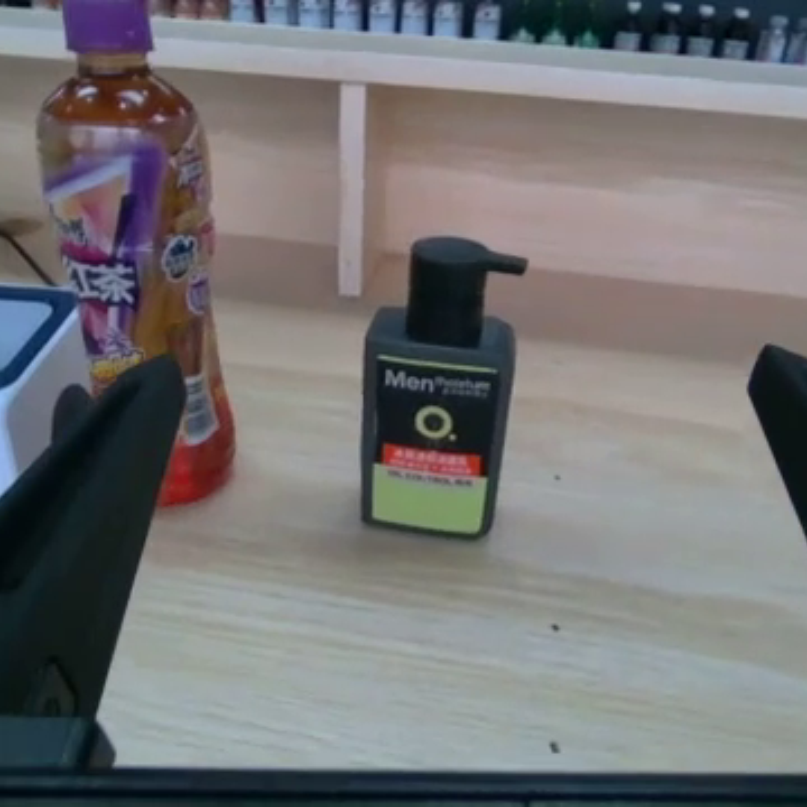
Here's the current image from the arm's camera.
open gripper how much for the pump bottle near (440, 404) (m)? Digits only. 0.06
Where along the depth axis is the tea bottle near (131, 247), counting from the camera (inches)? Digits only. 11
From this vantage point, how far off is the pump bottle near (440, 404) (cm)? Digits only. 31
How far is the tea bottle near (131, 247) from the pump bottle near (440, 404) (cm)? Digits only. 14
